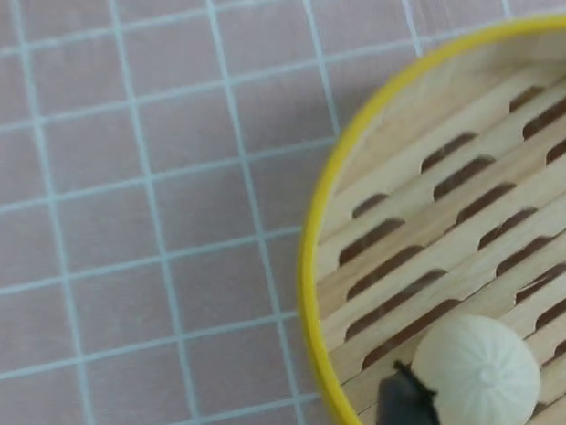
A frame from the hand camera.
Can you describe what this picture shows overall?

A round, slatted wooden tray or steamer with a yellow rim sits on a pinkish-grey surface marked with a pale blue grid. A pale, rounded item with ridges meeting at its top rests on the slats. Something dark pokes in at the bottom edge beside it, and the view is slightly blurry.

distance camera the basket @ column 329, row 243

14.2 inches.

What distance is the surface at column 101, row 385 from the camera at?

14.5 inches.

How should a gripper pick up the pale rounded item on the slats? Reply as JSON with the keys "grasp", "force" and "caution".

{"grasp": "close on opposite sides of the rounded body", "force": "gentle", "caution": "it may be soft, so avoid squashing it or catching the slats"}

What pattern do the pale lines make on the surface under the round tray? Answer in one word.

Grid

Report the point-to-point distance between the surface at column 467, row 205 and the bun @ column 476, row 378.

3.0 inches.

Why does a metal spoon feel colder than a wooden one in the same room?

Metal conducts heat away from your hand faster than wood does.

